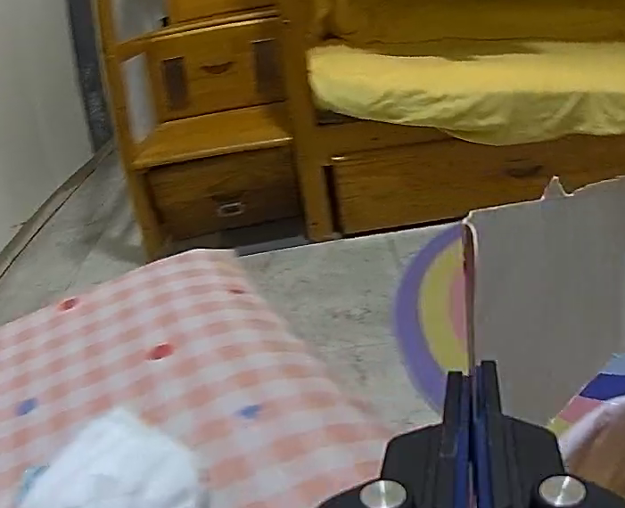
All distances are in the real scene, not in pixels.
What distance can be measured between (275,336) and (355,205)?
0.998 metres

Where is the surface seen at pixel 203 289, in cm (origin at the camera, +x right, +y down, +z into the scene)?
(-8.0, 2.5, 39.5)

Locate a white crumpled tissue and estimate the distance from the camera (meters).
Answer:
(113, 502), 0.200 meters

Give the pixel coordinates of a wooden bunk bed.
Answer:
[559, 47]

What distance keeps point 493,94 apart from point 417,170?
0.255 meters

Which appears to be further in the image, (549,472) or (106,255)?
(106,255)

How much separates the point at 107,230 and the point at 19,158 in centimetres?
45.7

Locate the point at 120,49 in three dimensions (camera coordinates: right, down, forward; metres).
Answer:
(-0.495, -0.483, 1.230)

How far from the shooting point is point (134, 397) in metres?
0.295

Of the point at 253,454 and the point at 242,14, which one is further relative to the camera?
the point at 242,14

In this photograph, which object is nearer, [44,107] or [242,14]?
[242,14]

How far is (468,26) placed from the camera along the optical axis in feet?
6.576

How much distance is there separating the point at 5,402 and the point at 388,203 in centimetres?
110.4

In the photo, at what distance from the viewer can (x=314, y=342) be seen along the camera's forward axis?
1014 millimetres

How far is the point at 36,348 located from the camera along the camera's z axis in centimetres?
35.8

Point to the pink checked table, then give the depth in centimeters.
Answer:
(131, 359), 32.7 centimeters

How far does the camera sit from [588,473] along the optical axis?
0.395m

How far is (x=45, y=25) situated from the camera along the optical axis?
1.903m

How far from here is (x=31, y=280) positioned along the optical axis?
1.500 meters

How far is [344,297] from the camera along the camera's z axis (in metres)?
1.128
